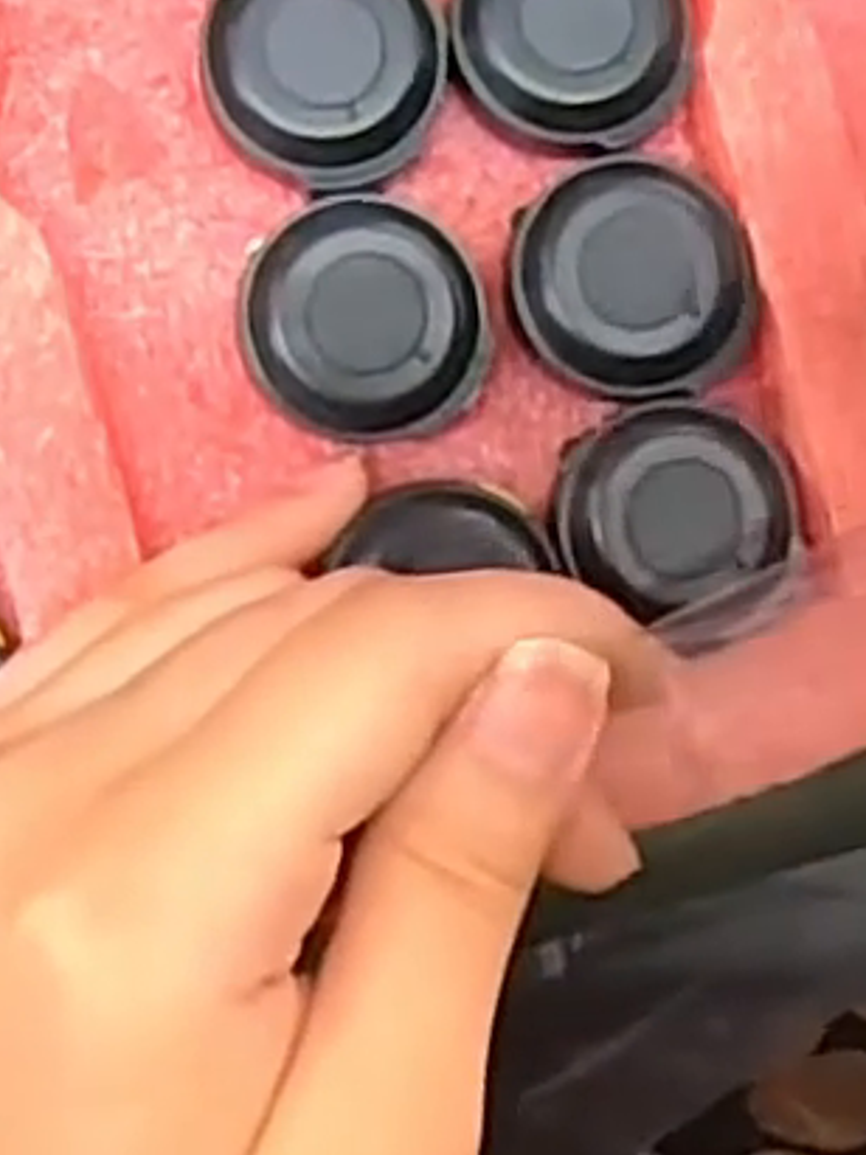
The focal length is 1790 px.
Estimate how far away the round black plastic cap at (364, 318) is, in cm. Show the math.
Edge pixels: (239, 318), (489, 318)
Actual size ≈ 3.0 cm
Size in pixels = 489 - 239 = 250 px
Distance from the camera = focal length × actual size / size in pixels = 1790 × 3.0 / 250 = 21.5 cm
